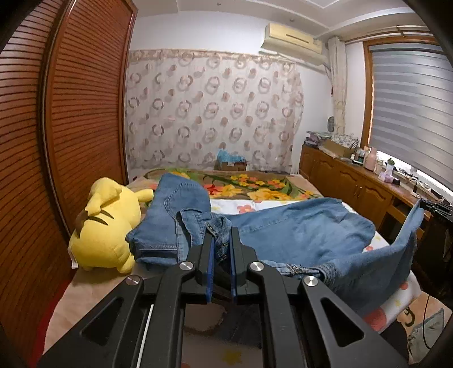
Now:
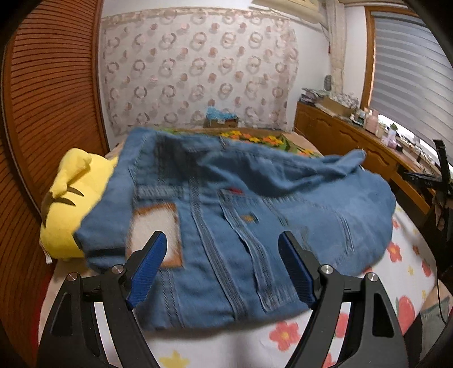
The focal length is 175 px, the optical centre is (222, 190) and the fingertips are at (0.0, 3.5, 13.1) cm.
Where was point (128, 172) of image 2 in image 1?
[163, 206]
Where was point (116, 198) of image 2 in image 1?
[157, 222]
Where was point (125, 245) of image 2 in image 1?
[177, 250]
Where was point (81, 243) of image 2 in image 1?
[136, 246]
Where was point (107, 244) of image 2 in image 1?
[156, 248]
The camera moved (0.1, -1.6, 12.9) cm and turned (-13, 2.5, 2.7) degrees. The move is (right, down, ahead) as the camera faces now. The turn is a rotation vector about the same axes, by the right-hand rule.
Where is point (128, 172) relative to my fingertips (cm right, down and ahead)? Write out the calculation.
Same point in image 1: (163, 206)
Lens distortion: too large to triangulate
Estimated depth ≈ 26.5 cm
Right of the camera ≈ -16.1 cm
Down from the camera ≈ -3.0 cm
From the fingertips = (right, down, depth) - fingertips = (-16.1, -3.0, 26.5) - (0.0, 3.5, 13.1) = (-16.1, -6.5, 13.4) cm
Is that point where the fingertips would close? no
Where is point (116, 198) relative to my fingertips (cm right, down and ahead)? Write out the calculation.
Same point in image 1: (157, 222)
Lens distortion: too large to triangulate
Estimated depth ≈ 20.8 cm
Right of the camera ≈ -14.5 cm
Down from the camera ≈ 1.1 cm
From the fingertips = (right, down, depth) - fingertips = (-14.5, 1.1, 20.8) - (0.0, 3.5, 13.1) = (-14.5, -2.4, 7.7) cm
Is that point where the fingertips would close? no
